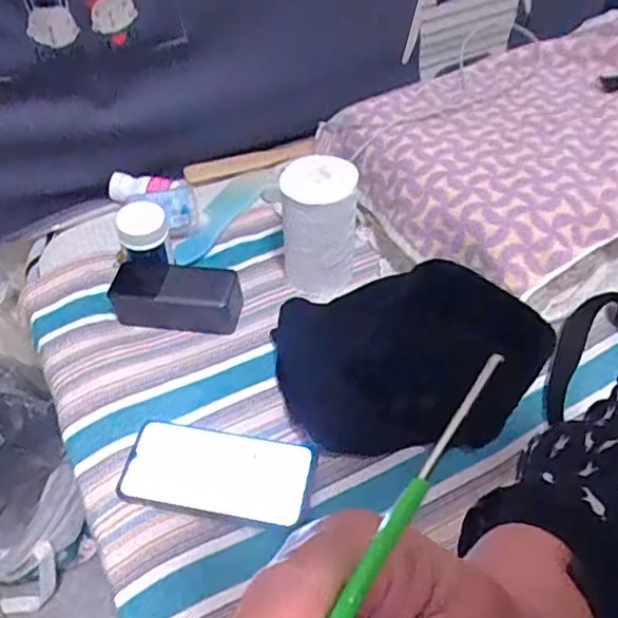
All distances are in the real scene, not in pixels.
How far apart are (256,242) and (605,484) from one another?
1.802 feet

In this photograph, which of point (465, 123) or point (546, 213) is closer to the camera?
point (546, 213)

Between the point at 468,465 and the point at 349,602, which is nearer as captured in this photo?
the point at 349,602

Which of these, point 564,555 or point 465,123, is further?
point 465,123

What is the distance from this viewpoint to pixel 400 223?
2.290 ft

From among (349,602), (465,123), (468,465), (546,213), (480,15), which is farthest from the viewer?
(480,15)

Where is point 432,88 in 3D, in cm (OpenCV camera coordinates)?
(17.7, -31.5, 89.8)

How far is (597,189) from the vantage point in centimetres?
66.5

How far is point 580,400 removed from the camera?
60.6cm

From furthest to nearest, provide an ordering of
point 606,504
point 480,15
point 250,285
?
point 480,15, point 250,285, point 606,504

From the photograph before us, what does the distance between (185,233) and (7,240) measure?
251mm

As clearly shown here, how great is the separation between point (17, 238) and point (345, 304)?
0.475 m

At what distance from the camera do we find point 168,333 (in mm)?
677

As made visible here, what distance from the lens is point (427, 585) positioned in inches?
6.71

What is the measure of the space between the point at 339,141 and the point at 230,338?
32.5cm

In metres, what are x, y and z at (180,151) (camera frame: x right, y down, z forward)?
(-0.198, -0.244, 0.972)

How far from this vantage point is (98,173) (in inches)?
32.36

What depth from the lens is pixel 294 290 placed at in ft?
2.351

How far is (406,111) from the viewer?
0.823 meters

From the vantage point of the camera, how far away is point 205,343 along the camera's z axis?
2.192ft

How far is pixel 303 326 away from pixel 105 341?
0.702 ft

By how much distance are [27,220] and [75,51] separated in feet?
0.777

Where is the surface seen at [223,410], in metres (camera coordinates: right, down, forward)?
(-0.082, 0.097, 0.600)
